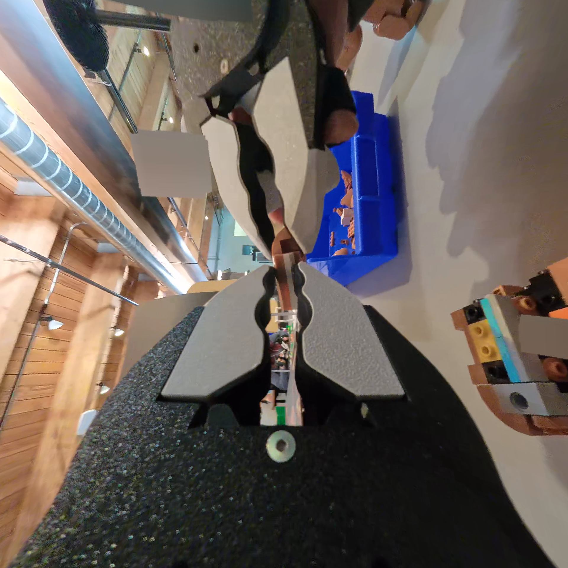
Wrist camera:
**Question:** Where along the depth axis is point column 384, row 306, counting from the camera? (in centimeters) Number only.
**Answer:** 28.7

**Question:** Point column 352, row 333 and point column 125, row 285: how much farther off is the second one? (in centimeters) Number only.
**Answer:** 413.4

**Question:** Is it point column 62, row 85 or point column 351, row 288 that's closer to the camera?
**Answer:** point column 351, row 288

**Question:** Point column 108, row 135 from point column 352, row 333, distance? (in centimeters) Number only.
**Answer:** 297.5

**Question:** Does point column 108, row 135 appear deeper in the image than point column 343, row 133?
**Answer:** Yes

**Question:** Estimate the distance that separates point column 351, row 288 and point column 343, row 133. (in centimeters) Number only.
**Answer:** 30.1

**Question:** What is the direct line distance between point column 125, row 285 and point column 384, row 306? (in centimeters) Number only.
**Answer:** 489.8

